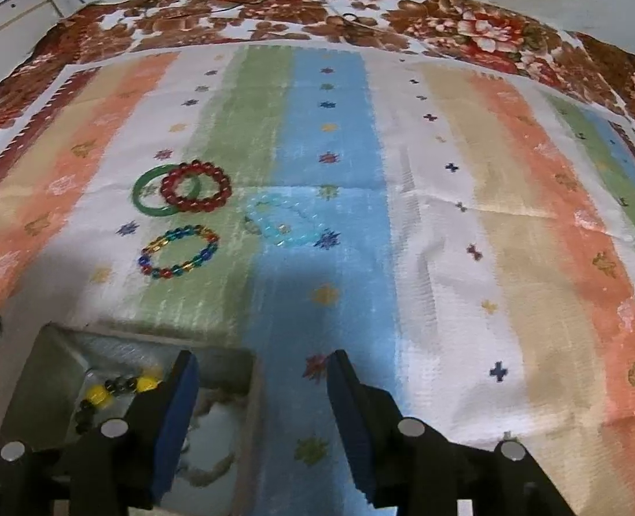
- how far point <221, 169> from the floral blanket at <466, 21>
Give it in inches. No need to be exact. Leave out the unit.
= 30
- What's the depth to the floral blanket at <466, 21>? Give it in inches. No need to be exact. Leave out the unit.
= 27
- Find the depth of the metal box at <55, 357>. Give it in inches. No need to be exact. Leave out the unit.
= 7
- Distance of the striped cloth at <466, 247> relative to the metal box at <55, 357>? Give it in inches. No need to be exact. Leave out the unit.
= 14
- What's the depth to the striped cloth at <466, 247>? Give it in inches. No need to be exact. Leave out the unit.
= 12
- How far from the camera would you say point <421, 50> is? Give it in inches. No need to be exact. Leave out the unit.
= 25
